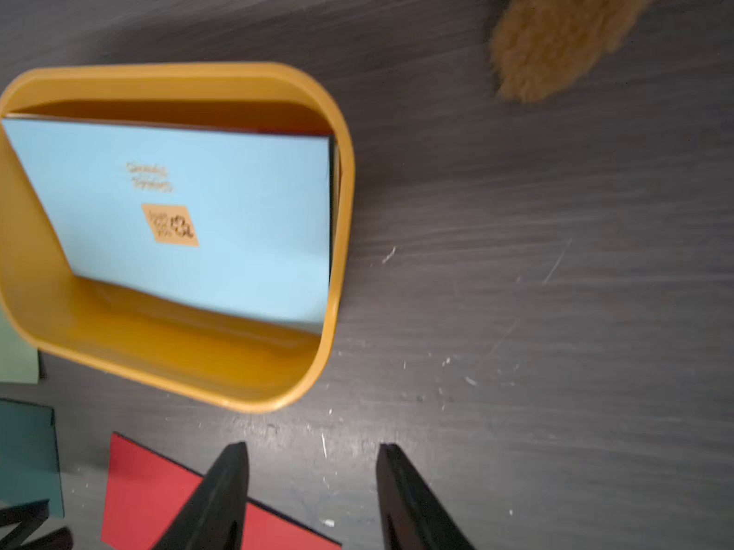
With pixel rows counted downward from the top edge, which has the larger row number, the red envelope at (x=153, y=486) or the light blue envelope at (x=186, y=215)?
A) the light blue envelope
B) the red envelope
B) the red envelope
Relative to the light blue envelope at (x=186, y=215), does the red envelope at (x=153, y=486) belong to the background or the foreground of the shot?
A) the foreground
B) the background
B) the background
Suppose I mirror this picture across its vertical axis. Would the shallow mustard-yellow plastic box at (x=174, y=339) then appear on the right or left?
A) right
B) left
A) right
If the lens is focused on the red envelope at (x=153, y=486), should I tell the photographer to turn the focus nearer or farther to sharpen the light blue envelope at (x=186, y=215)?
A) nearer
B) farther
A) nearer
